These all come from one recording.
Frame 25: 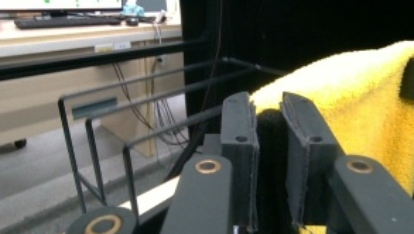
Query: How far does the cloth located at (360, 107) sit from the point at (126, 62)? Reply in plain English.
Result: Straight line: 4.7 feet.
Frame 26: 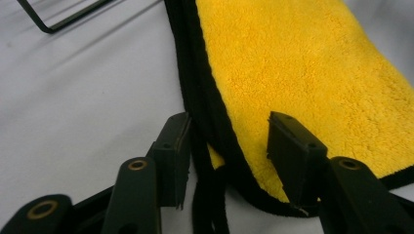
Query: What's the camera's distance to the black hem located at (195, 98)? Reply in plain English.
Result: 0.4 feet, roughly.
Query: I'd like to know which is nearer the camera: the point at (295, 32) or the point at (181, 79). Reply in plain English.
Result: I'd say the point at (181, 79).
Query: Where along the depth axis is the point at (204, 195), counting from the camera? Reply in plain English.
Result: I'd say 0.4 feet.
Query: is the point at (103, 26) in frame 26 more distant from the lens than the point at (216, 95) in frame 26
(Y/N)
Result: Y
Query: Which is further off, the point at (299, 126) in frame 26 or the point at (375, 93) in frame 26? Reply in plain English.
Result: I'd go with the point at (375, 93) in frame 26.
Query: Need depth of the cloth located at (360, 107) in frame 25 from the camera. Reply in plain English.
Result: The cloth located at (360, 107) in frame 25 sits about 0.5 feet away.
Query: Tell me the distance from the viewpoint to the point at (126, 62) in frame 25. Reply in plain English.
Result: Around 4.9 feet.
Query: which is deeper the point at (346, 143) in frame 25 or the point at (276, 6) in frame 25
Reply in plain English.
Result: The point at (276, 6) in frame 25 is farther.
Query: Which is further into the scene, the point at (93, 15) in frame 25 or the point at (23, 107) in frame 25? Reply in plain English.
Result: the point at (93, 15) in frame 25
